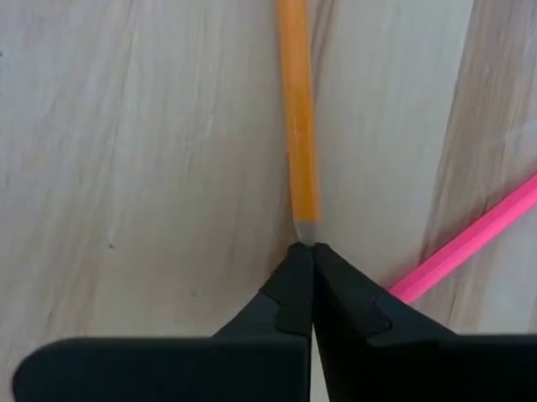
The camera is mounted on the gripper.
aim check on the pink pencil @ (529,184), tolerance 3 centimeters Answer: no
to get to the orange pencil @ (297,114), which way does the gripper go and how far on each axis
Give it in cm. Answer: left 0.5 centimeters, up 4.4 centimeters and back 0.6 centimeters
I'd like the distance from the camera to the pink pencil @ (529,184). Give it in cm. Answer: 10.3 centimeters
